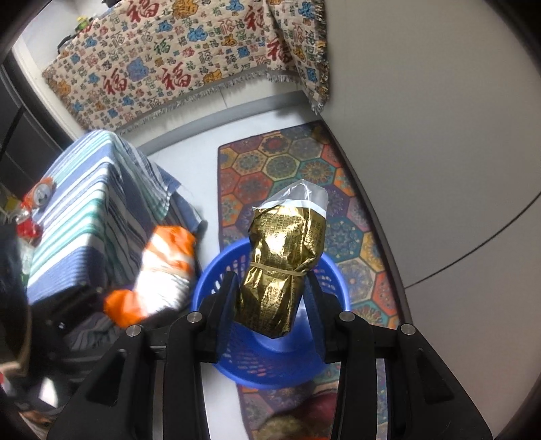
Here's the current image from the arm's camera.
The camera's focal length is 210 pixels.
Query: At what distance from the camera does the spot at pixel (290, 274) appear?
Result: 4.1 inches
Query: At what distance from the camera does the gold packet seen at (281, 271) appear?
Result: 4.1 inches
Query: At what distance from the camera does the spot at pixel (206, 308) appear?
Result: 3.3 inches
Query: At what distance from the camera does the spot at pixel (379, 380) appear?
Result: 14.4 inches
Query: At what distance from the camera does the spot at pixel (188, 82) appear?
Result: 25.4 inches
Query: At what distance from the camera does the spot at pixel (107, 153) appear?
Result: 9.3 inches
